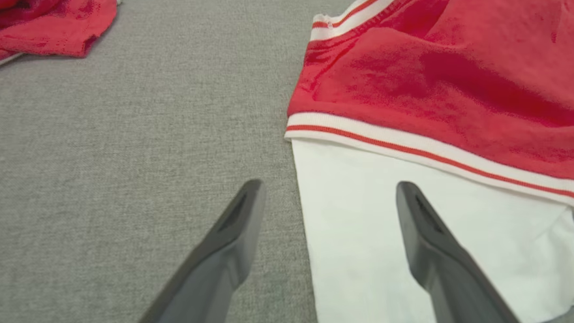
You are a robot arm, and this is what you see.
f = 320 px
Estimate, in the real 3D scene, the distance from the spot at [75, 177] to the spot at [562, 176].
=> 24.9 cm.
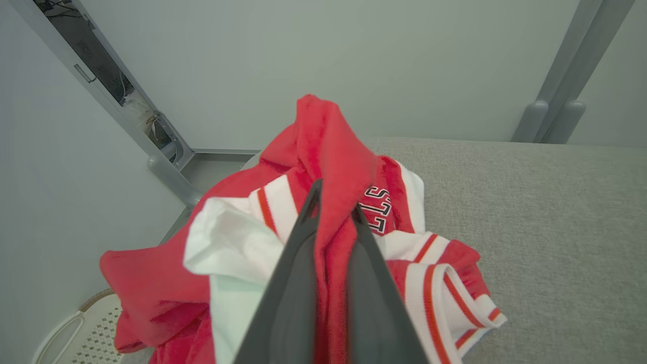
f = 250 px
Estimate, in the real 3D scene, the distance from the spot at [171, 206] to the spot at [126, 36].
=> 41.4 cm.
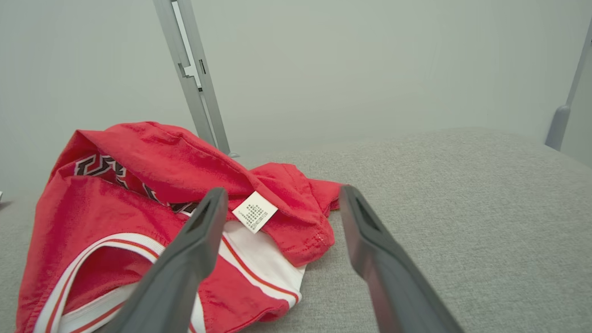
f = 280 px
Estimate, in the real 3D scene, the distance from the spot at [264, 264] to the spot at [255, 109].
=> 57.2 cm.
